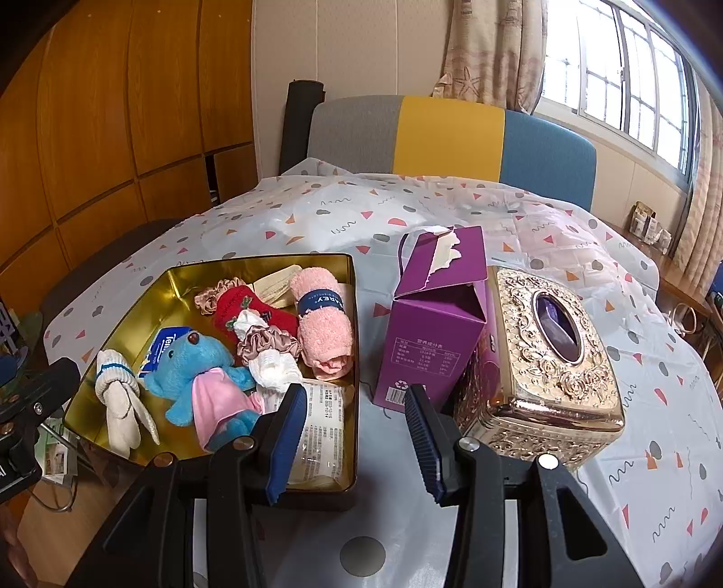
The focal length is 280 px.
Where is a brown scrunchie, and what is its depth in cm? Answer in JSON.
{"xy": [260, 339], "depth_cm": 22.3}
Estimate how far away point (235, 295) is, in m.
0.261
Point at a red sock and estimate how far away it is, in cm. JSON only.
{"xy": [239, 299], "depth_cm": 26.5}
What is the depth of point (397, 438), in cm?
21.4
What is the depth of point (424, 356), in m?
0.183
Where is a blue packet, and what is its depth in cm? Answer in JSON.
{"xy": [166, 335], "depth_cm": 25.7}
